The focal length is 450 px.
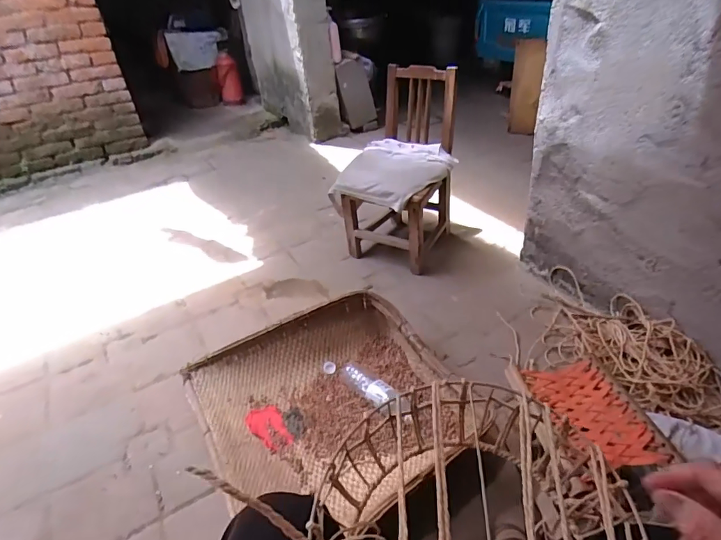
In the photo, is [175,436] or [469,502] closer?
[469,502]

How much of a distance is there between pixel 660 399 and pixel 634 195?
1.722 ft

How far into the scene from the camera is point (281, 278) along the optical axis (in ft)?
5.754

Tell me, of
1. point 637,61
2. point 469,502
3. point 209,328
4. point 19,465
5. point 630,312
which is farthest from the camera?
point 209,328

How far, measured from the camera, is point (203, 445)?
1094 mm

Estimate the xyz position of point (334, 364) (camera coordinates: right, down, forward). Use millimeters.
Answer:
(-71, 260, 1247)

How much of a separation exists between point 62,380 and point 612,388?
4.834 ft

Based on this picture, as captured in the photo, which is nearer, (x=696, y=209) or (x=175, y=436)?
(x=696, y=209)

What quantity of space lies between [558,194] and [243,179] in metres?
1.754

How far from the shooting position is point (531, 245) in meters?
1.566

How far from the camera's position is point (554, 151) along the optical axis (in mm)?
1303

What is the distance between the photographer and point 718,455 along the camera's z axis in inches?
37.76

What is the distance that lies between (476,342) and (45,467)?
1138mm

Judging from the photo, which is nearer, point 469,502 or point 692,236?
point 469,502

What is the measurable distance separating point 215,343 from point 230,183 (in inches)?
50.68

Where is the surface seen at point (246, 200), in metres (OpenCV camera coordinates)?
(-0.555, -0.342, 2.265)

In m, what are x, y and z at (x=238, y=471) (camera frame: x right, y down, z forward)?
(-0.262, 0.437, 0.997)

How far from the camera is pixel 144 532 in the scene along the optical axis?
0.949 m

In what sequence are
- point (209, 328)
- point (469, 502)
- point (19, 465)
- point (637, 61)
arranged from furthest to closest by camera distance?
1. point (209, 328)
2. point (19, 465)
3. point (637, 61)
4. point (469, 502)

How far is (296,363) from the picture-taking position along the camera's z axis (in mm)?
1246

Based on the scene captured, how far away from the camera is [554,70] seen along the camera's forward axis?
3.935 feet

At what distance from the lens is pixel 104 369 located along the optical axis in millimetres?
1395

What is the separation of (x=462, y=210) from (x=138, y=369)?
141.2 centimetres
